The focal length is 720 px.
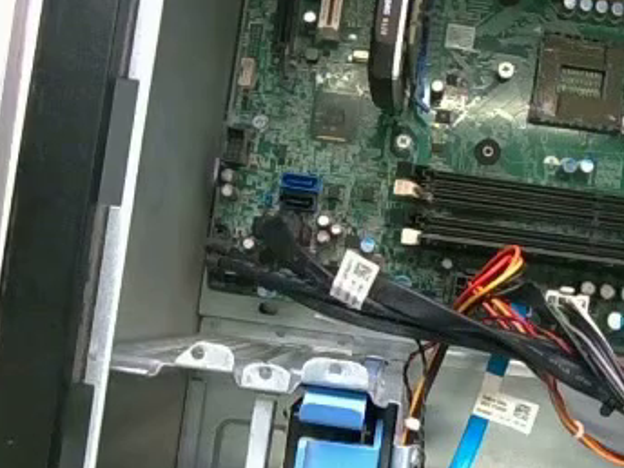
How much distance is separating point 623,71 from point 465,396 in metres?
0.167

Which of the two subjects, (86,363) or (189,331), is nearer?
(86,363)

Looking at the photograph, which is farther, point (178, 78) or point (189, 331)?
point (189, 331)

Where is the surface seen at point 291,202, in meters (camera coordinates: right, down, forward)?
(-0.009, -0.014, 0.328)

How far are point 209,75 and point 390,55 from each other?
80 mm

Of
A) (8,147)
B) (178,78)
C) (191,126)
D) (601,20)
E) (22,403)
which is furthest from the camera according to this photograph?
(8,147)

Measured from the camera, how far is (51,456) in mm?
178

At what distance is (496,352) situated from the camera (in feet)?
0.845

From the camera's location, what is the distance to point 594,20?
12.77 inches

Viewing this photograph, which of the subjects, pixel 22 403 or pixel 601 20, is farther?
pixel 601 20

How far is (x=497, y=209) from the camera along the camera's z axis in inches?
12.39

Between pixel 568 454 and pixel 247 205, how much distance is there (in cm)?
19.0

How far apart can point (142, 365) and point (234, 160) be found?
0.149 m

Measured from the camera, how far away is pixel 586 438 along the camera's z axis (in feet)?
0.995

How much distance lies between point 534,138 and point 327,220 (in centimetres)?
10.2

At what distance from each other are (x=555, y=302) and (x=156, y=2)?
19.1 cm

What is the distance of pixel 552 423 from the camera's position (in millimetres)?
326

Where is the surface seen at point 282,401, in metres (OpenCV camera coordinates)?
(-0.008, 0.045, 0.194)

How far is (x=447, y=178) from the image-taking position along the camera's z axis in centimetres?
32.0

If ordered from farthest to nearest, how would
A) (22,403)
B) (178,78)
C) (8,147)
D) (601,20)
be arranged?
(8,147)
(601,20)
(178,78)
(22,403)

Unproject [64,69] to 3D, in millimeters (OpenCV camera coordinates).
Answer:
(-59, -39, 184)

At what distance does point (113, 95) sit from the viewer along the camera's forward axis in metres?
0.186

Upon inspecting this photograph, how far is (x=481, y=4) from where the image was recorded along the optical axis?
0.333m
